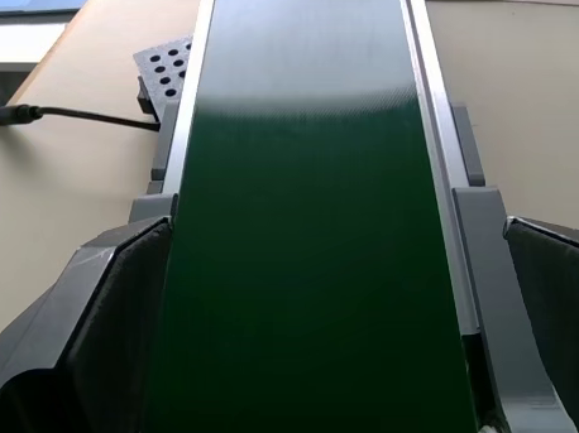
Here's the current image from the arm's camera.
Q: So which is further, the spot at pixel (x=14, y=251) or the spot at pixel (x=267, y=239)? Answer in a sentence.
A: When the spot at pixel (x=14, y=251) and the spot at pixel (x=267, y=239) are compared by camera distance, the farther is the spot at pixel (x=14, y=251).
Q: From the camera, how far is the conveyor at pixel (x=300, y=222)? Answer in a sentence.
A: The camera sees the conveyor at pixel (x=300, y=222) at a depth of 6.1 in.
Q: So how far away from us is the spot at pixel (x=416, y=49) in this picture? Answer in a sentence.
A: From the lens, the spot at pixel (x=416, y=49) is about 7.9 in away.
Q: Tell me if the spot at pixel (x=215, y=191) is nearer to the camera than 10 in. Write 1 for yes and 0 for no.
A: 1
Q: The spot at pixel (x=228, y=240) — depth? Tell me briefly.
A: The spot at pixel (x=228, y=240) sits 6.1 in from the camera.
